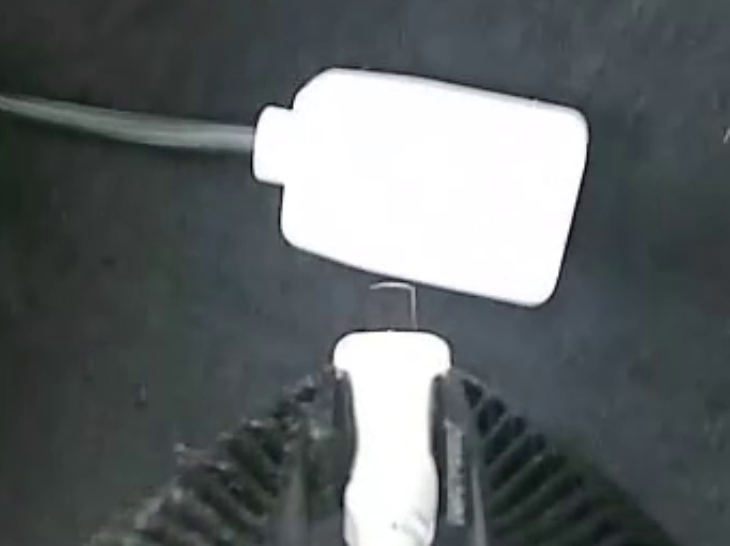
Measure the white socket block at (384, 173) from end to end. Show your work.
True size ≈ 5.5 cm
Endpoints: (254, 146), (573, 212)
Size in pixels = sqrt((573 - 254)^2 + (212 - 146)^2) = 326 px
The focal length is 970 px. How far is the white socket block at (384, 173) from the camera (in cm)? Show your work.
Distance = focal length * true size / size in pixels = 970 * 5.5 / 326 = 16.4 cm
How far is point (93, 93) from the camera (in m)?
0.176
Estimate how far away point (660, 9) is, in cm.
16.6
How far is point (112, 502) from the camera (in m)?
0.212
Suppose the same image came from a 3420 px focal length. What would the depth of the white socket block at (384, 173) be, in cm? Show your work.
Distance = focal length * true size / size in pixels = 3420 * 5.5 / 326 = 57.7 cm
